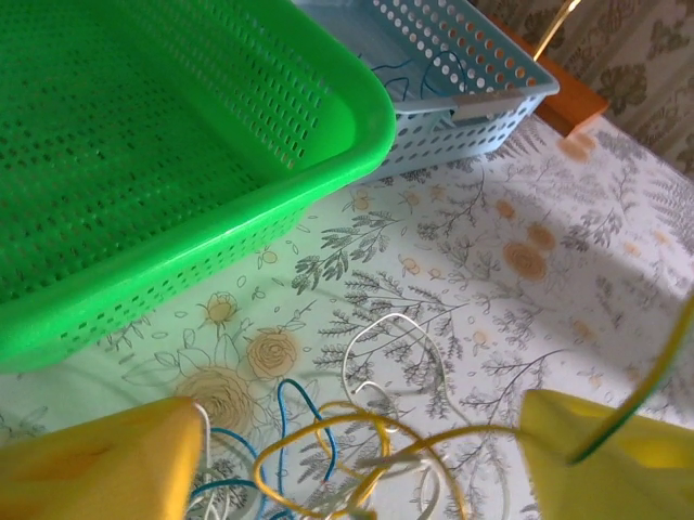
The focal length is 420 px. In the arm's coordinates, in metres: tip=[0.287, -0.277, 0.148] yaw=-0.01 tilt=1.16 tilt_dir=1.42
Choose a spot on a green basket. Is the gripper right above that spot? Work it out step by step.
Green basket: pixel (175, 130)
Going straight down, the gripper lands at: (274, 511)
Gap right in the picture ≈ -0.098 m
Gap up in the picture ≈ 0.231 m
Picture right, in the arm's axes = (cos(yaw), sin(yaw)) = (cos(-0.01), sin(-0.01)) = (1.000, -0.010)
Picture up, in the arm's axes = (-sin(yaw), cos(yaw)) = (0.010, 1.000)
Move = gap right · picture right + gap up · picture up = -0.098 · (1.000, -0.010) + 0.231 · (0.010, 1.000) = (-0.096, 0.232) m
Goal = tip + move = (0.287, -0.277) + (-0.096, 0.232) = (0.191, -0.045) m
Distance to move = √((-0.096)² + 0.232²) = 0.251 m
Lined up (within 0.02 m)? 0.251 ≥ 0.02, so no
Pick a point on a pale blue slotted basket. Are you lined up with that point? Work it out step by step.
Pale blue slotted basket: pixel (461, 116)
Going straight down, the gripper lands at: (274, 511)
Gap right in the picture ≈ 0.096 m
Gap up in the picture ≈ 0.235 m
Picture right, in the arm's axes = (cos(yaw), sin(yaw)) = (cos(-0.01), sin(-0.01)) = (1.000, -0.010)
Picture up, in the arm's axes = (-sin(yaw), cos(yaw)) = (0.010, 1.000)
Move = gap right · picture right + gap up · picture up = 0.096 · (1.000, -0.010) + 0.235 · (0.010, 1.000) = (0.098, 0.234) m
Goal = tip + move = (0.287, -0.277) + (0.098, 0.234) = (0.385, -0.043) m
Distance to move = √(0.098² + 0.234²) = 0.254 m
Lined up (within 0.02 m)? 0.254 ≥ 0.02, so no
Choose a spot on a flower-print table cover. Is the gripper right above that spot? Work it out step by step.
Flower-print table cover: pixel (538, 254)
Going straight down, the gripper lands at: (274, 511)
Gap right in the picture ≈ 0.199 m
Gap up in the picture ≈ 0.194 m
Picture right, in the arm's axes = (cos(yaw), sin(yaw)) = (cos(-0.01), sin(-0.01)) = (1.000, -0.010)
Picture up, in the arm's axes = (-sin(yaw), cos(yaw)) = (0.010, 1.000)
Move = gap right · picture right + gap up · picture up = 0.199 · (1.000, -0.010) + 0.194 · (0.010, 1.000) = (0.201, 0.192) m
Goal = tip + move = (0.287, -0.277) + (0.201, 0.192) = (0.488, -0.085) m
Distance to move = √(0.201² + 0.192²) = 0.278 m
Lined up (within 0.02 m)? 0.278 ≥ 0.02, so no
